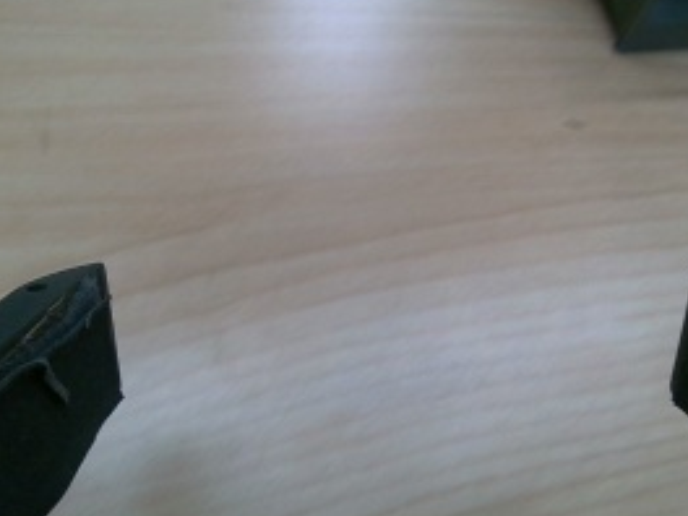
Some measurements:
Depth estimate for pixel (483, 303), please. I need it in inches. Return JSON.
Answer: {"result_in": 5.9}
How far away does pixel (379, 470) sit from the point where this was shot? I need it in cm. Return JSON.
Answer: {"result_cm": 12.4}
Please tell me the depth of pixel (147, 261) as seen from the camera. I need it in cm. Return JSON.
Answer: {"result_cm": 14.5}
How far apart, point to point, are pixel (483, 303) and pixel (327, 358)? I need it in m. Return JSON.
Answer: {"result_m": 0.044}
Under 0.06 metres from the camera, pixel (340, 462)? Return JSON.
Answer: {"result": false}
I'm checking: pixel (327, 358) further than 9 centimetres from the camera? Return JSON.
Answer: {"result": true}
